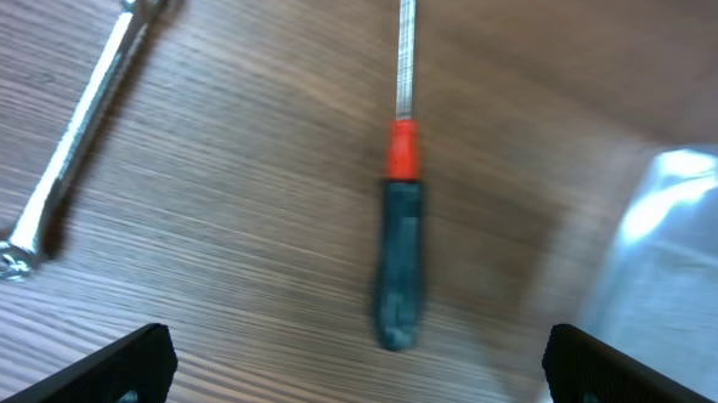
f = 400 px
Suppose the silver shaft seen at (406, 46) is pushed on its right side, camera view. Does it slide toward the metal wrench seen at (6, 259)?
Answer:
yes
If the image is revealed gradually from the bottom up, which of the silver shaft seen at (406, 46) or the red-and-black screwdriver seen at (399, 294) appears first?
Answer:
the red-and-black screwdriver
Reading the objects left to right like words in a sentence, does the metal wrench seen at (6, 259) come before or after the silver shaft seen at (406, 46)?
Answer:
before
